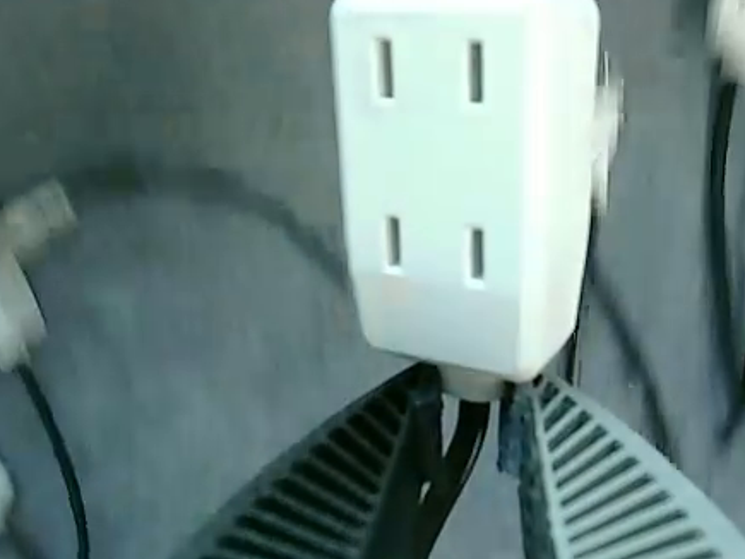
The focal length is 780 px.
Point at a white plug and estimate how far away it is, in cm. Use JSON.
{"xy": [466, 90], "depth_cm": 10.0}
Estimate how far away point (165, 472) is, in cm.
33.8
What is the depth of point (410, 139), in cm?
10.7
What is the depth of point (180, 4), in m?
0.32
